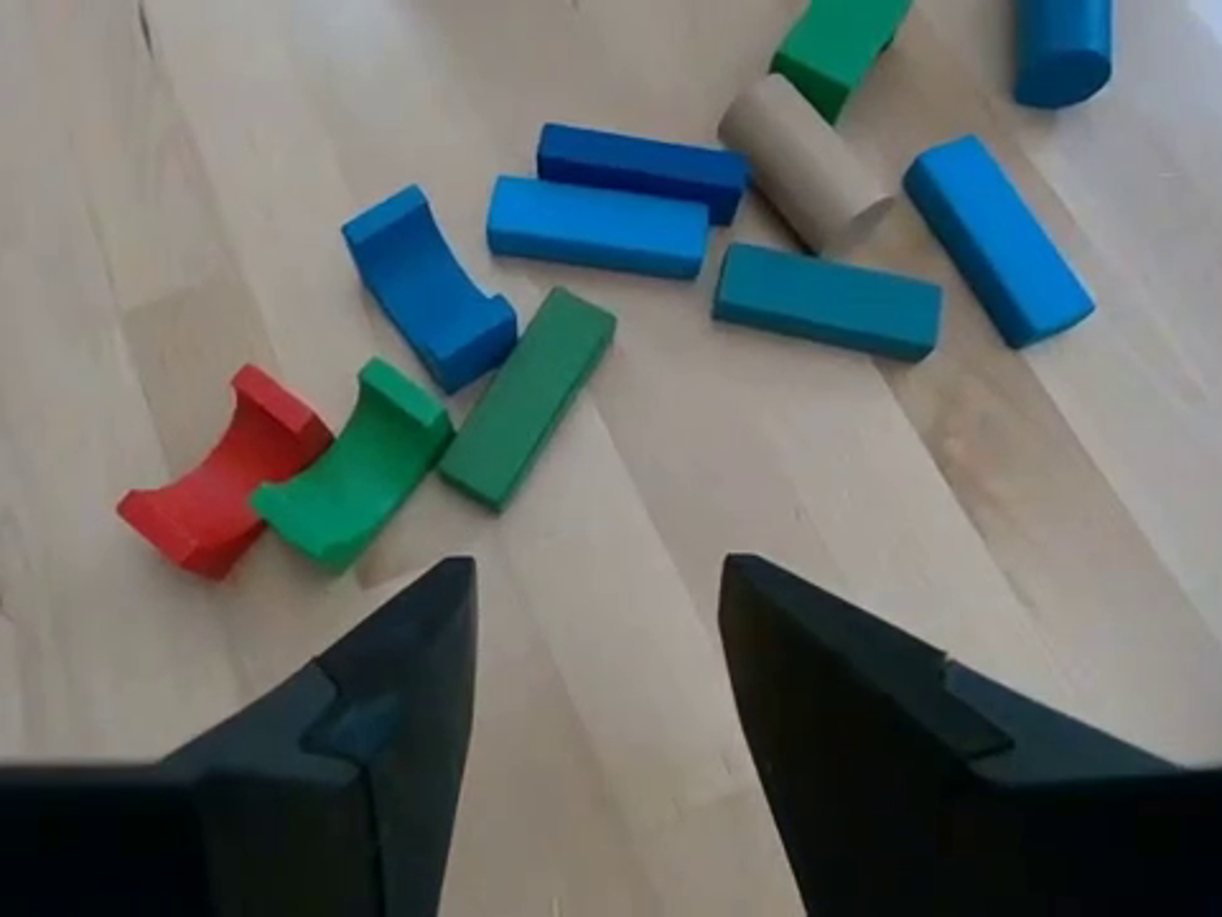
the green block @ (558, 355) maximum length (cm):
8
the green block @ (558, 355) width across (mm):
24
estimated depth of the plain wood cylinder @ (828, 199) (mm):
275
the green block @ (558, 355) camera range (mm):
272
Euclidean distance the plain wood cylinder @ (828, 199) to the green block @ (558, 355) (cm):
10
